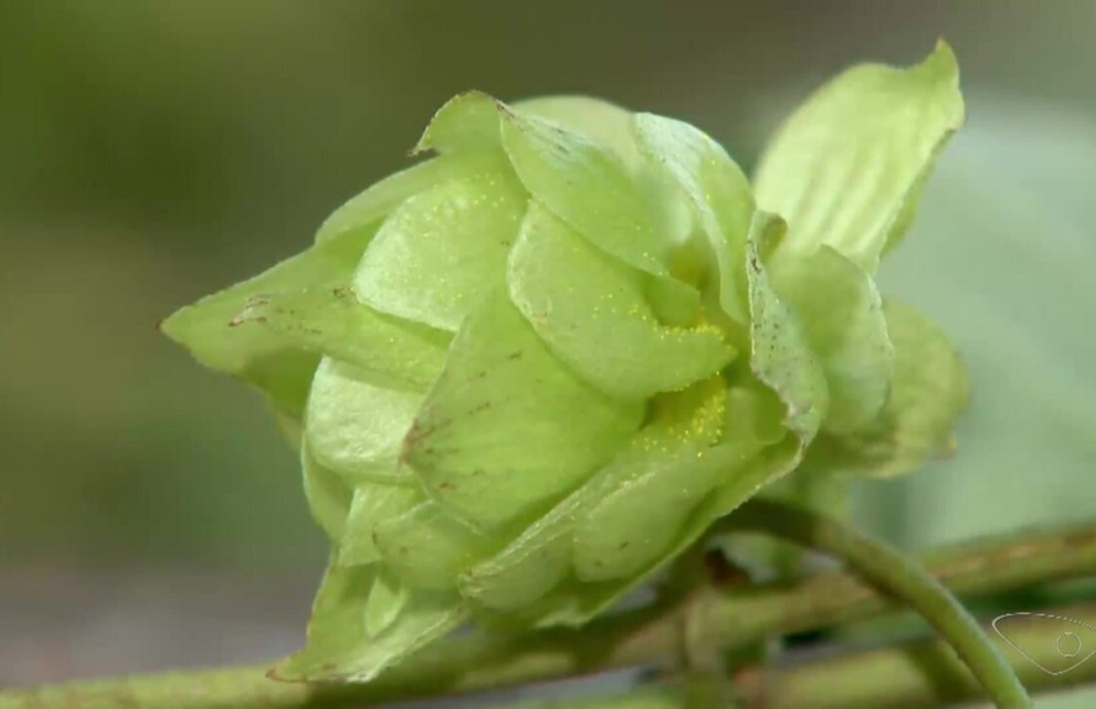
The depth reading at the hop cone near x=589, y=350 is 8.2 cm.
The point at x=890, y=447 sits 9.8 cm from the camera.
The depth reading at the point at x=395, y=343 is 8.5 cm.
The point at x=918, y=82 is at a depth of 9.4 cm.
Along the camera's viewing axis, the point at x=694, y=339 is 8.5 cm out.
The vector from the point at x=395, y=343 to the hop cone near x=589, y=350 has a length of 1.0 cm.
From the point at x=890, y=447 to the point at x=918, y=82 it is 2.0 cm.
